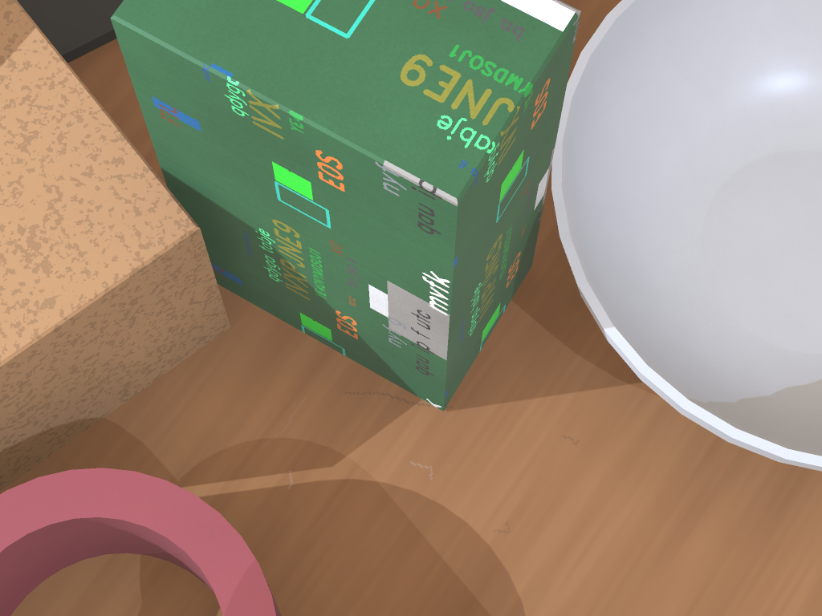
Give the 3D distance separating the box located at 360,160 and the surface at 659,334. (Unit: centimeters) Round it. 16 centimetres
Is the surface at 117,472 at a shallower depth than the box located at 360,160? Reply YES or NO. NO
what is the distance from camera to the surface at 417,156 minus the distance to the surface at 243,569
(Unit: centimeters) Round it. -8 centimetres
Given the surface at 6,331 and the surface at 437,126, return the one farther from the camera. the surface at 6,331
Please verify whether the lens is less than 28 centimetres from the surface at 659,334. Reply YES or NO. NO
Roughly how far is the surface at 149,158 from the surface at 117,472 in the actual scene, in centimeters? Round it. 13 centimetres
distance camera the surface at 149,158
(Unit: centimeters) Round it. 53 centimetres
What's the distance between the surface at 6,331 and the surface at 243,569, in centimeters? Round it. 9 centimetres
